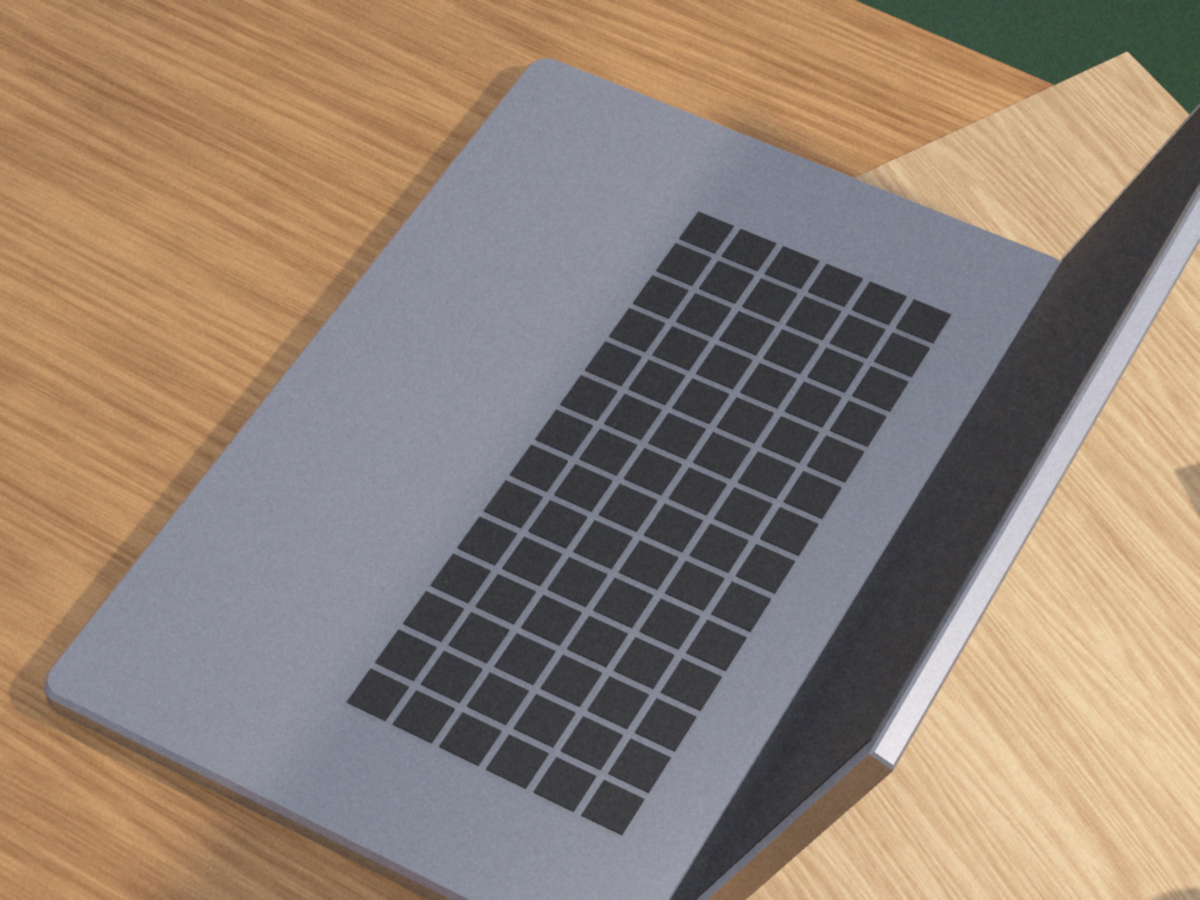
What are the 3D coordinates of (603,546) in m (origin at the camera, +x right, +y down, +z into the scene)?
(0.001, 0.035, 1.097)

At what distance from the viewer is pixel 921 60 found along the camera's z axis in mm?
1266

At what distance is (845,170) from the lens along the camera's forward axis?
48.37 inches

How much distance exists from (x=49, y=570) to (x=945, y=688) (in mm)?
332

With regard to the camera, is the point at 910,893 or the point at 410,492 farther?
the point at 410,492

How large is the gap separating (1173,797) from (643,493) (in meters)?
0.222

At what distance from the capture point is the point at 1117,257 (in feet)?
3.302

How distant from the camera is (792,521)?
3.620 feet

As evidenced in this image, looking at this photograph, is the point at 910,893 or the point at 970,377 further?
the point at 970,377

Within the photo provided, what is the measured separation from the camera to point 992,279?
1174 mm

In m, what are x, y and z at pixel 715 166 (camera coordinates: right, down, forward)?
(0.047, -0.114, 1.212)

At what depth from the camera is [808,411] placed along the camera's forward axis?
1.134 metres

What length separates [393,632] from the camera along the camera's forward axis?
3.533ft

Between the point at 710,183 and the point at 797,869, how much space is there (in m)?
0.307

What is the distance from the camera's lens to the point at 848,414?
1.133 m

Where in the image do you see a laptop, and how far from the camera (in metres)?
[621,506], 1.108 metres

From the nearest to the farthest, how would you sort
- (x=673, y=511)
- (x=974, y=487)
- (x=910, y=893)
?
1. (x=974, y=487)
2. (x=910, y=893)
3. (x=673, y=511)

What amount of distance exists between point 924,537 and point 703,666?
110 mm
